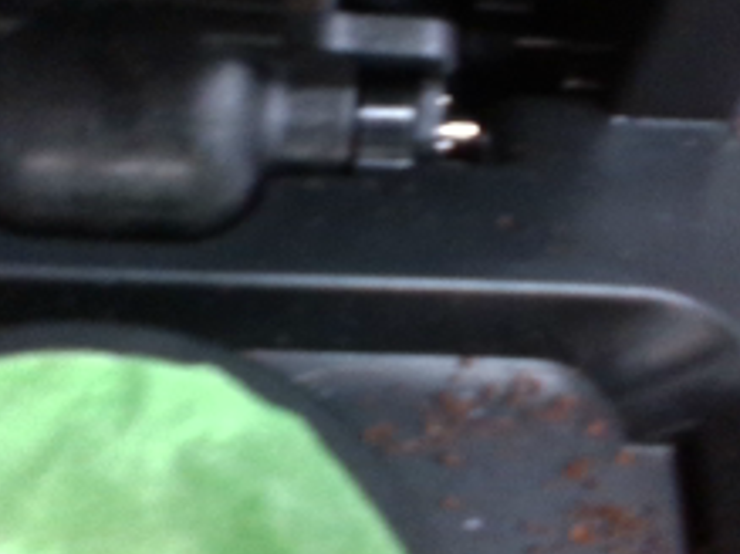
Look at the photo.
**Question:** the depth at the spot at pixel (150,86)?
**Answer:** 79 millimetres

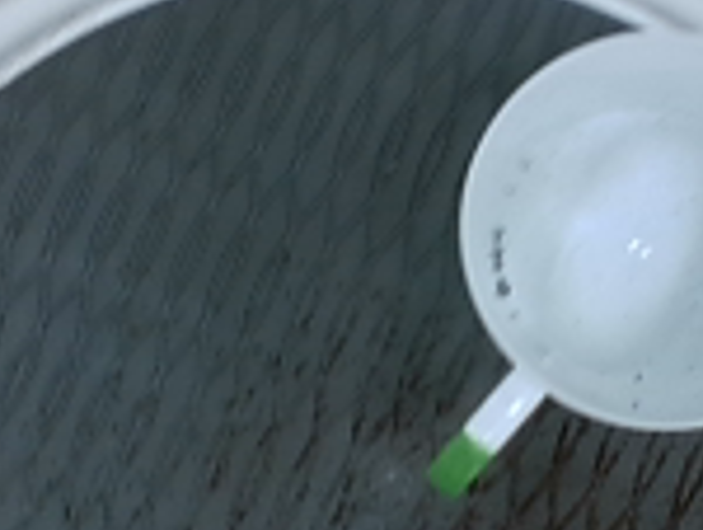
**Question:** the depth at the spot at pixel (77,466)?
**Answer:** 342 millimetres

